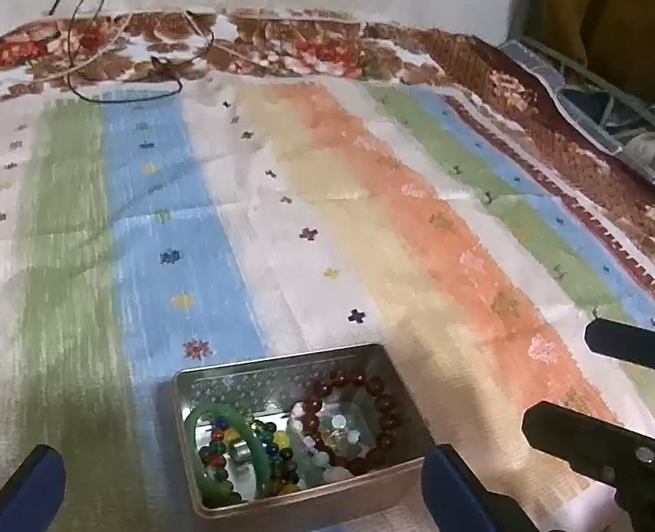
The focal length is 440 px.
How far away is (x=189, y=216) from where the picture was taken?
451 millimetres

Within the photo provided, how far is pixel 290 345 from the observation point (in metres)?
0.357

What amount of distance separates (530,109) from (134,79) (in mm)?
996

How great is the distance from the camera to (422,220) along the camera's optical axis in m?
0.542

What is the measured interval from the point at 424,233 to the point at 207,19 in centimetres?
73.8

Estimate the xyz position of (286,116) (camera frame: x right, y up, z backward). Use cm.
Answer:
(-5.9, 24.2, -68.9)

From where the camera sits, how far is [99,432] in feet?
0.831

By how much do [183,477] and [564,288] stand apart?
19.68 inches

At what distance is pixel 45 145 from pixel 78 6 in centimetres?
54.0

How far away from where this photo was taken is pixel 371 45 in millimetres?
1014

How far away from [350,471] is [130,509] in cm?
14.7

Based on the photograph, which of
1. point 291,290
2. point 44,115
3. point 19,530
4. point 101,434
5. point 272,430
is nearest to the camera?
point 19,530

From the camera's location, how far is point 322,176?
563 mm

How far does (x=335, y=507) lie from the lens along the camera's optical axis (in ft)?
0.730

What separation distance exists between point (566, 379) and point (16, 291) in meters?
0.541

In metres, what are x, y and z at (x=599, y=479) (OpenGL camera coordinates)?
(0.091, -0.062, -0.110)

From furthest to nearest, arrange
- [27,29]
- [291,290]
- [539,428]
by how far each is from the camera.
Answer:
[27,29] → [291,290] → [539,428]

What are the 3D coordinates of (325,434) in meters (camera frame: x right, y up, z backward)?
(0.001, -0.116, -0.293)

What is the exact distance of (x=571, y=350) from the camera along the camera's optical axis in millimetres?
434

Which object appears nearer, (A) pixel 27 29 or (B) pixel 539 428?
(B) pixel 539 428

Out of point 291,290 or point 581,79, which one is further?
point 581,79

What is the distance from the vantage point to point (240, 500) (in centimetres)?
24.8

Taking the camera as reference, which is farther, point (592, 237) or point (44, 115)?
point (592, 237)
